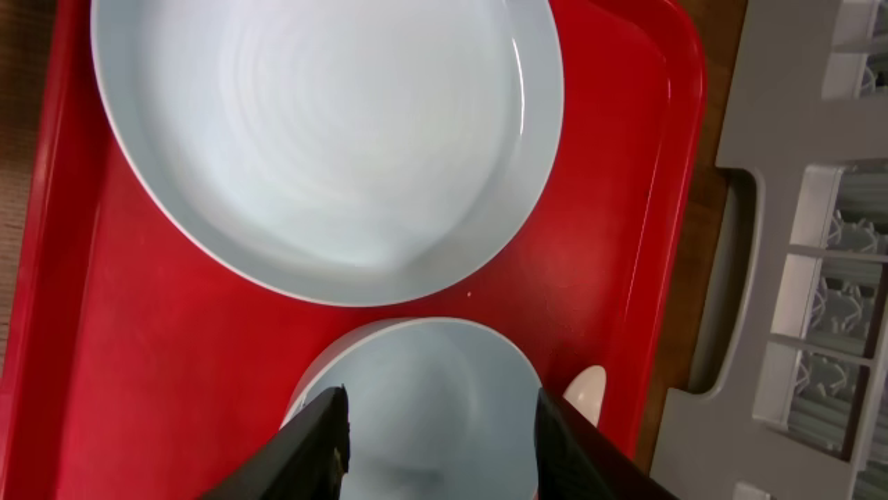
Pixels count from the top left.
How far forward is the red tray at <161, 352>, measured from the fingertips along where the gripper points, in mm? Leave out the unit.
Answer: 69
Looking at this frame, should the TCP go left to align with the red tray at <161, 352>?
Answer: yes
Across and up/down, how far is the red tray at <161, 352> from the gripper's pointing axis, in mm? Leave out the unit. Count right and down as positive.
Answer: -111, 41
